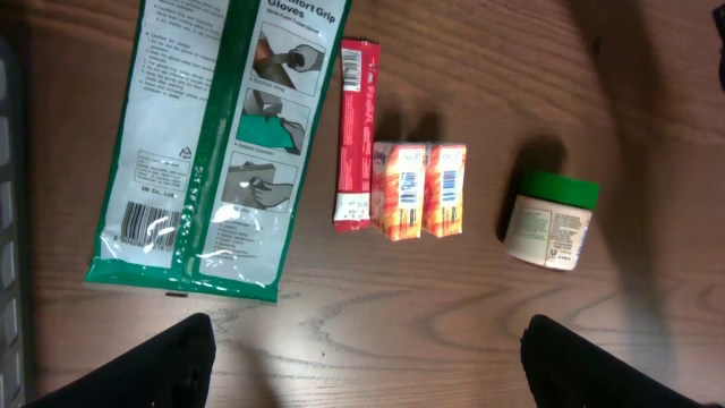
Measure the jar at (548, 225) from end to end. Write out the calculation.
Actual span ≈ 8.2 cm
Edges: (536, 265), (563, 177)
Span in pixels = √((563 - 536)² + (265 - 177)²) = 92 px
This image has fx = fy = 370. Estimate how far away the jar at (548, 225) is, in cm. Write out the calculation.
Distance = focal length × actual span / span in pixels = 370 × 8.2 / 92 = 33.0 cm
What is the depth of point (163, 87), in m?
0.25
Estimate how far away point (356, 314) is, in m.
0.35
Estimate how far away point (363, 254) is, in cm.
33.9
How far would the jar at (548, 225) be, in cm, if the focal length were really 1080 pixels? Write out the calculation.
Distance = focal length × actual span / span in pixels = 1080 × 8.2 / 92 = 96.3 cm
